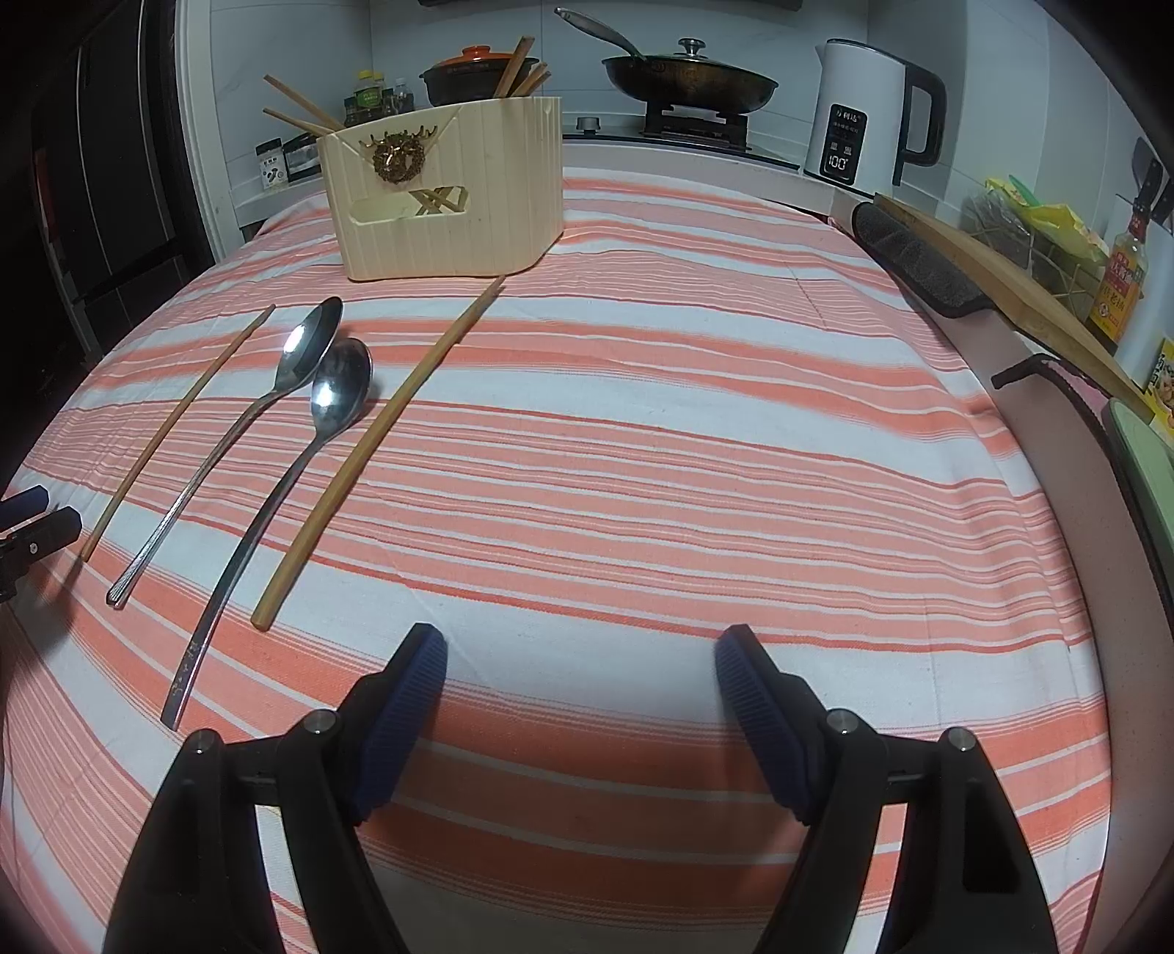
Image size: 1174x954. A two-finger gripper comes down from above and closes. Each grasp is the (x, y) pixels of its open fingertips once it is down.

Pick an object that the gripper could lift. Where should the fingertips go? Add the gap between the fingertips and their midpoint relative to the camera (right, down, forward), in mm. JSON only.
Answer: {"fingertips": [[310, 391], [387, 400]], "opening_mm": 50, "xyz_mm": [-107, -51, 182]}

